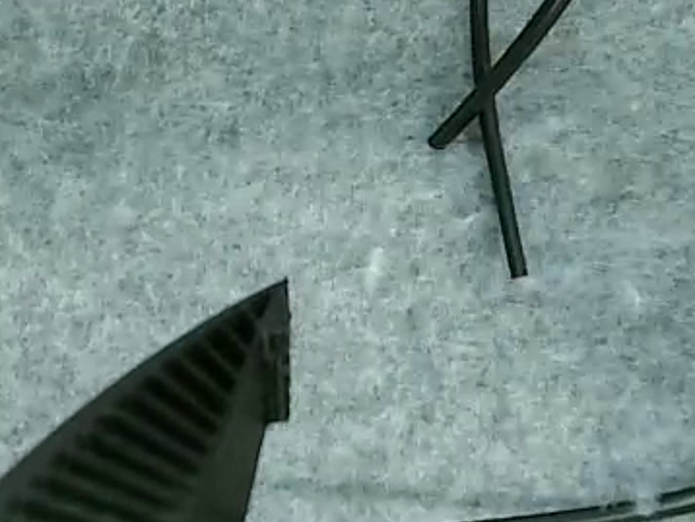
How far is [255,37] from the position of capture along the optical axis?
0.194 meters

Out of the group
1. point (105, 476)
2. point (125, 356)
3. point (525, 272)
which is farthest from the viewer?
point (125, 356)

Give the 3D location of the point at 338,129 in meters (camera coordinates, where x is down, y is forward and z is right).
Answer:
(-0.030, 0.196, -0.002)

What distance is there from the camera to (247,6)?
192 mm

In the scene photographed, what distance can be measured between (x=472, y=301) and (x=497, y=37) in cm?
6.0

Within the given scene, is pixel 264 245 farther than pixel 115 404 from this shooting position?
Yes

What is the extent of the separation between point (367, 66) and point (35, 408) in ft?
0.382

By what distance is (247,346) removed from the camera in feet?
0.397

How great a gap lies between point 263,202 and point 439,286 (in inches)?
1.77

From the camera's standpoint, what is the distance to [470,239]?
199 millimetres

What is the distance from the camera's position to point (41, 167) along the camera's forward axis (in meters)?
0.205

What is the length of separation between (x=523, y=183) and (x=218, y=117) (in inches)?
2.77

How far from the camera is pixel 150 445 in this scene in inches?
3.89

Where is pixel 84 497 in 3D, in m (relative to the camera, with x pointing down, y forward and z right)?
(0.024, 0.090, -0.026)

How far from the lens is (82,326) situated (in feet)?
0.700

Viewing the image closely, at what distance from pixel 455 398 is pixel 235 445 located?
4.19 inches

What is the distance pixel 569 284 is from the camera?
0.199 meters

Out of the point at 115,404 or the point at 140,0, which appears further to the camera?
the point at 140,0

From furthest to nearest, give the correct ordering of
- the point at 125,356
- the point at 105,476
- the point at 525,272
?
the point at 125,356, the point at 525,272, the point at 105,476

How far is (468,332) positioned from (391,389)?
2.3 centimetres

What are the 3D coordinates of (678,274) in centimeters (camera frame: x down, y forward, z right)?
(0.3, 19.6, 7.3)

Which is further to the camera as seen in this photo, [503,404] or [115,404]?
[503,404]

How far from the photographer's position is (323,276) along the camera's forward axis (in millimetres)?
204
